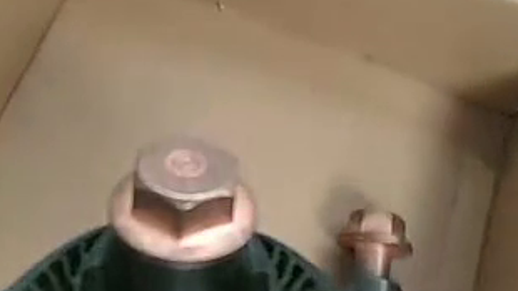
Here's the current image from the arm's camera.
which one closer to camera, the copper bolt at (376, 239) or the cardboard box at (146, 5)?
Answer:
The copper bolt, it seems.
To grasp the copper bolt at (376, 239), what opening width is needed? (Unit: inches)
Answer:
Maybe 0.7 in.
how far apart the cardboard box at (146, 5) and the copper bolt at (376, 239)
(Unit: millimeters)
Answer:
Best guess: 106 mm.
